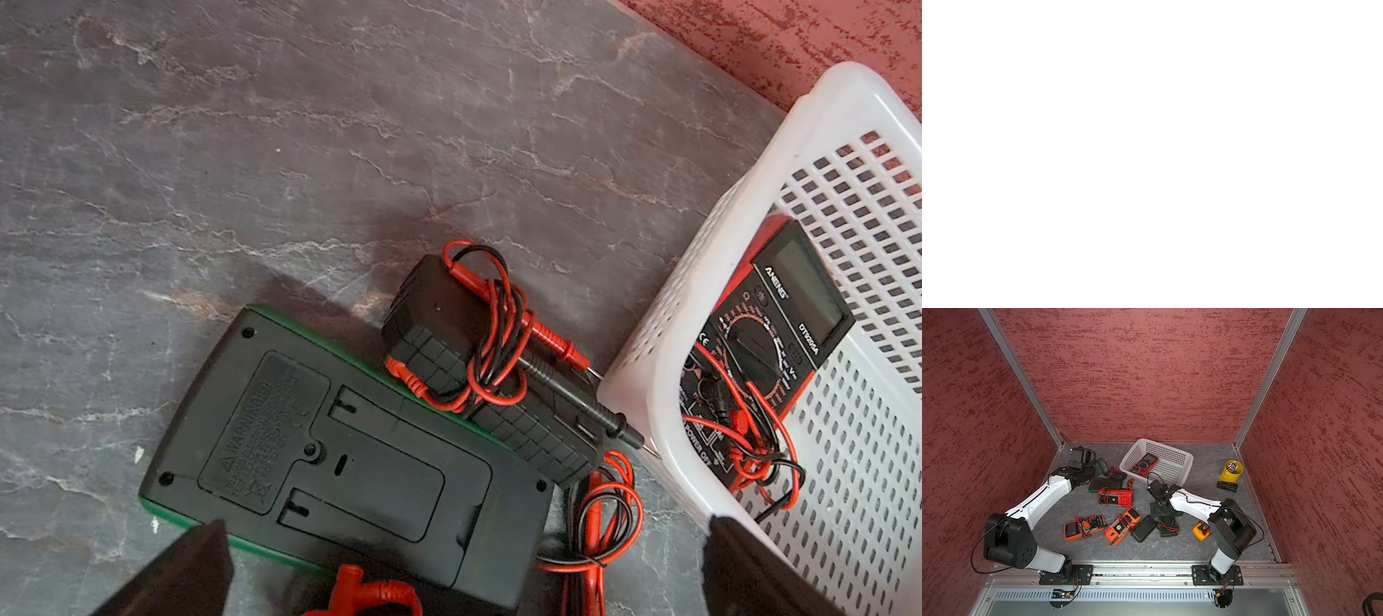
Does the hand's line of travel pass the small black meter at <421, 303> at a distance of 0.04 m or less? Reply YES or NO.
YES
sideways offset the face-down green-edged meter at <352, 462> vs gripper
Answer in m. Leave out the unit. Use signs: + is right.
-0.048
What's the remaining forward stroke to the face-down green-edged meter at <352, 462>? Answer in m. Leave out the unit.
0.093
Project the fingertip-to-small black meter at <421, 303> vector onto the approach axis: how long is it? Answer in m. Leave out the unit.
0.120
